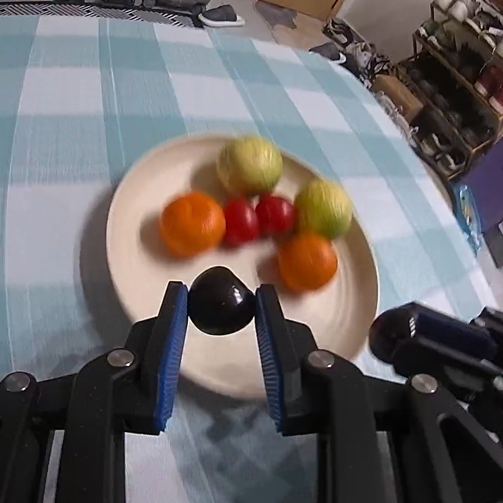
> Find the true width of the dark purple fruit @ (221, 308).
I'd put it at 2.6 cm.
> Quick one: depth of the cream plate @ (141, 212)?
Somewhere near 23.1 cm.
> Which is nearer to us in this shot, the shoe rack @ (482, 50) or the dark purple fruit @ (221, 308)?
The nearer one is the dark purple fruit.
